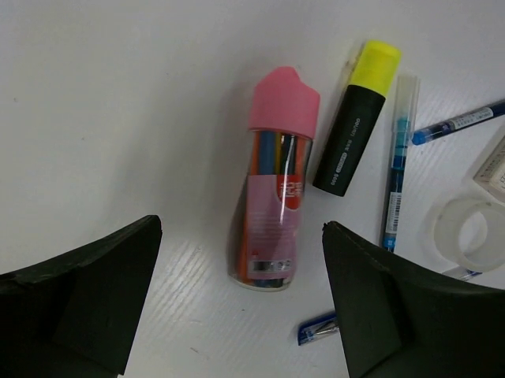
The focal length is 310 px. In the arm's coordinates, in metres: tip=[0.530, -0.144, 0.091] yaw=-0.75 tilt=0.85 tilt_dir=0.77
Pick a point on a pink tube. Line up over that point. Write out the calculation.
Pink tube: at (276, 205)
Where the gripper would land: (238, 212)
Error right in the image ≈ 0.021 m
Error up in the image ≈ 0.008 m
Image right, in the arm's axes = (cos(yaw), sin(yaw)) = (cos(-0.75), sin(-0.75)) = (0.732, -0.682)
Image up, in the arm's axes = (-sin(yaw), cos(yaw)) = (0.682, 0.732)
Move = error right × image right + error up × image up = 0.021 × (0.732, -0.682) + 0.008 × (0.682, 0.732) = (0.021, -0.008) m
Target = tip + move = (0.530, -0.144) + (0.021, -0.008) = (0.551, -0.152) m
Length of the move = √(0.021² + (-0.008)²) = 0.022 m
Already lined up (within 0.02 m)? 0.022 ≥ 0.02, so no
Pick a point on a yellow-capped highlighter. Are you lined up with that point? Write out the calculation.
Yellow-capped highlighter: at (355, 118)
Where the gripper would land: (238, 212)
Error right in the image ≈ 0.076 m
Error up in the image ≈ 0.064 m
Image right, in the arm's axes = (cos(yaw), sin(yaw)) = (cos(-0.75), sin(-0.75)) = (0.732, -0.682)
Image up, in the arm's axes = (-sin(yaw), cos(yaw)) = (0.682, 0.732)
Move = error right × image right + error up × image up = 0.076 × (0.732, -0.682) + 0.064 × (0.682, 0.732) = (0.099, -0.005) m
Target = tip + move = (0.530, -0.144) + (0.099, -0.005) = (0.629, -0.149) m
Length of the move = √(0.099² + (-0.005)²) = 0.099 m
Lined up (within 0.02 m)? 0.099 ≥ 0.02, so no
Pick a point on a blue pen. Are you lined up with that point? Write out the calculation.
Blue pen: at (397, 165)
Where the gripper would land: (238, 212)
Error right in the image ≈ 0.111 m
Error up in the image ≈ 0.034 m
Image right, in the arm's axes = (cos(yaw), sin(yaw)) = (cos(-0.75), sin(-0.75)) = (0.732, -0.682)
Image up, in the arm's axes = (-sin(yaw), cos(yaw)) = (0.682, 0.732)
Move = error right × image right + error up × image up = 0.111 × (0.732, -0.682) + 0.034 × (0.682, 0.732) = (0.104, -0.051) m
Target = tip + move = (0.530, -0.144) + (0.104, -0.051) = (0.634, -0.195) m
Length of the move = √(0.104² + (-0.051)²) = 0.116 m
Lined up (within 0.02 m)? 0.116 ≥ 0.02, so no
